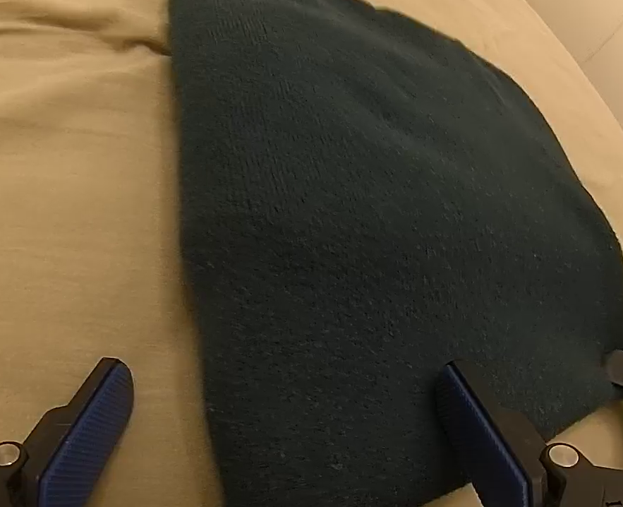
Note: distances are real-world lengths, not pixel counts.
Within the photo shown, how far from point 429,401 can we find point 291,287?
53 millimetres

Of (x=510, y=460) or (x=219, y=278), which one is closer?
(x=510, y=460)

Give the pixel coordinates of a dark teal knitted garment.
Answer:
[367, 215]

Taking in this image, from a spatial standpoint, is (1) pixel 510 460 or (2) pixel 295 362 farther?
(2) pixel 295 362

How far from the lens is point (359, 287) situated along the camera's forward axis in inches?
5.07

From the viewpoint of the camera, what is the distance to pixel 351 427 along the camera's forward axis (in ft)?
0.365

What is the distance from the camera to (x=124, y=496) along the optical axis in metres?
0.088

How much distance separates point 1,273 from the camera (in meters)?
0.101

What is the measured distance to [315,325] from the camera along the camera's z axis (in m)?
0.120

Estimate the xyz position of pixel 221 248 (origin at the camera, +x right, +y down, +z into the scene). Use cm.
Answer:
(-2.5, -0.2, 12.2)

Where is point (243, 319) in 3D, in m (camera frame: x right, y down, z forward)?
(-0.018, 0.018, 0.116)

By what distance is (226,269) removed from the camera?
0.121m

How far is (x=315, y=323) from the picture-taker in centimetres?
12.0

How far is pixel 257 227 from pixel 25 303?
0.229ft

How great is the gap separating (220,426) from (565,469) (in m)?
0.082

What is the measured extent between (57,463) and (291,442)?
0.191 feet

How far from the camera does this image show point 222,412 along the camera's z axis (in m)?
0.106
